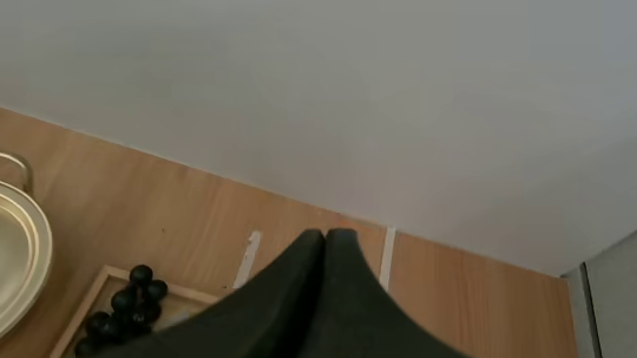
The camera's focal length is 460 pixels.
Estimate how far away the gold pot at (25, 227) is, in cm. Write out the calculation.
Real span ~ 13.6 cm
Edges: (26, 161), (26, 312)
Apparent span = 312 - 161 = 151 px
Distance from the camera = focal length * real span / apparent span = 460 * 13.6 / 151 = 41.4 cm
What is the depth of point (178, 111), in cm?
49.4
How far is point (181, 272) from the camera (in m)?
0.489
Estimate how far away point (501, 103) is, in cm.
42.1
